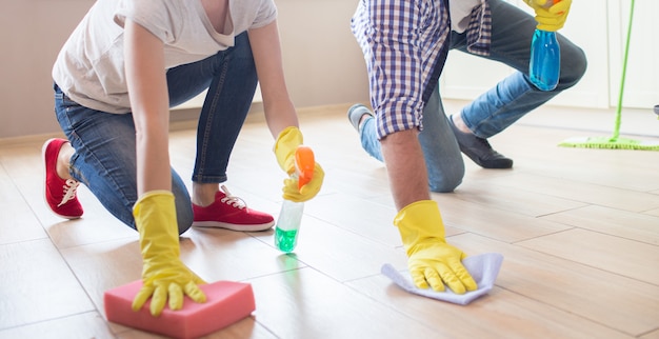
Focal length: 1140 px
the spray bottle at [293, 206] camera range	2.85 m
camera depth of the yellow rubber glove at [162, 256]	2.40 m
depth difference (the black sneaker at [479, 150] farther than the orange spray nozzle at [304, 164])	1.40 m
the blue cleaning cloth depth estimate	2.55 m
